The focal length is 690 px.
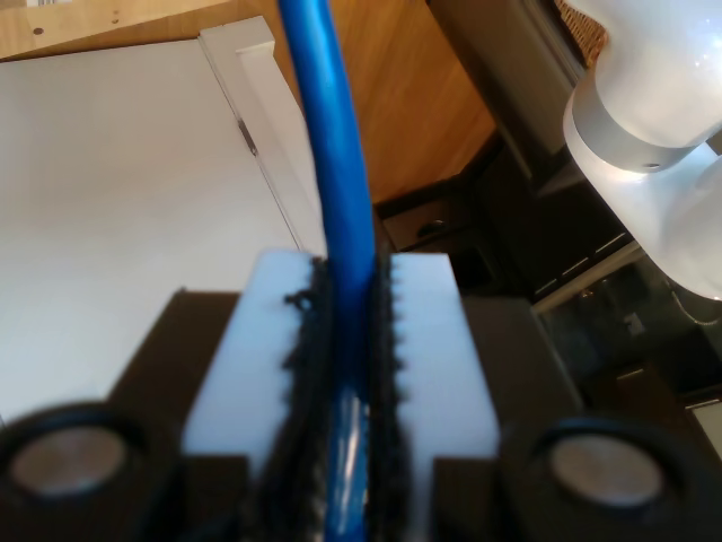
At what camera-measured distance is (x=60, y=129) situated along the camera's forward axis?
146.1 cm

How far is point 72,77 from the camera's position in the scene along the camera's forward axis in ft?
5.066

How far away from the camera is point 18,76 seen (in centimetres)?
148.6

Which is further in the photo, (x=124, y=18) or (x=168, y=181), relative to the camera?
(x=168, y=181)

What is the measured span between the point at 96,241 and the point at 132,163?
0.217m

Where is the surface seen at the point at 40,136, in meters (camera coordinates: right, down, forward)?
(-0.681, -0.274, 1.434)

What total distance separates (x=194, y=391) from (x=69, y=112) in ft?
5.213

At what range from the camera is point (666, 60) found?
40.1cm

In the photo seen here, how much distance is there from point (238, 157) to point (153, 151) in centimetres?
19.1

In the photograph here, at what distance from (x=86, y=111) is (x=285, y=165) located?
45.2cm

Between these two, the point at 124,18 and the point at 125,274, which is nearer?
the point at 124,18

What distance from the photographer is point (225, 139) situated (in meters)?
1.629

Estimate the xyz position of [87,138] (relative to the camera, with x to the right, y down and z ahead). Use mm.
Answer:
(-601, -278, 1478)

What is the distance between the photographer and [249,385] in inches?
3.03

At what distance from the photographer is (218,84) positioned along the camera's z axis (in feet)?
5.621

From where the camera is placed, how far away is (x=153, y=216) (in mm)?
1443

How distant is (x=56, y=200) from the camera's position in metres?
1.374

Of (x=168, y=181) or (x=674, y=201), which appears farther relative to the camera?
(x=168, y=181)

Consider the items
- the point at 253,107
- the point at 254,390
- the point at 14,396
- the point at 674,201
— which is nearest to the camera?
the point at 254,390

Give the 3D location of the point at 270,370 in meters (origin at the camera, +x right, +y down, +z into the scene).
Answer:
(-0.011, 0.012, 0.080)

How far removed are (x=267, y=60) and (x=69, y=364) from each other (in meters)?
0.976

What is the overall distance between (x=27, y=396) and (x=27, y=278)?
0.753 ft

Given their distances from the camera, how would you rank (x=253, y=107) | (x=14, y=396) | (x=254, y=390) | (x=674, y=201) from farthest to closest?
(x=253, y=107)
(x=14, y=396)
(x=674, y=201)
(x=254, y=390)
